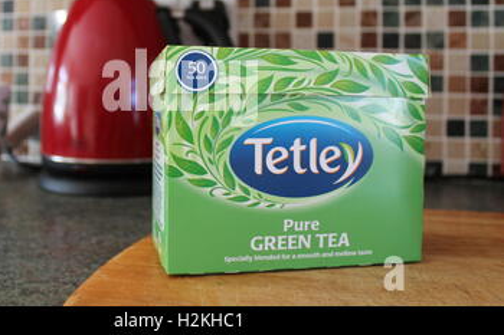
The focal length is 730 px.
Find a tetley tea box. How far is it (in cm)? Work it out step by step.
Pixel: (285, 158)
Endpoints: (153, 167), (421, 150)
Size in pixels = √((421 - 153)² + (167 - 150)²) = 269 px
Actual size ≈ 16.2 cm
Depth = focal length · actual size / size in pixels = 730 · 16.2 / 269 = 44.0 cm
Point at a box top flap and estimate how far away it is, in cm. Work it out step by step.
Pixel: (288, 72)
Endpoints: (150, 72), (426, 75)
Size in pixels = √((426 - 150)² + (75 - 72)²) = 276 px
Actual size ≈ 16.5 cm
Depth = focal length · actual size / size in pixels = 730 · 16.5 / 276 = 43.6 cm
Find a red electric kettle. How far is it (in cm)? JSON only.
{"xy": [90, 94], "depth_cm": 71.9}
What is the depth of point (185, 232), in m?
0.436
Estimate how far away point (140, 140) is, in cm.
72.1
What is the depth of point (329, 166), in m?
0.448
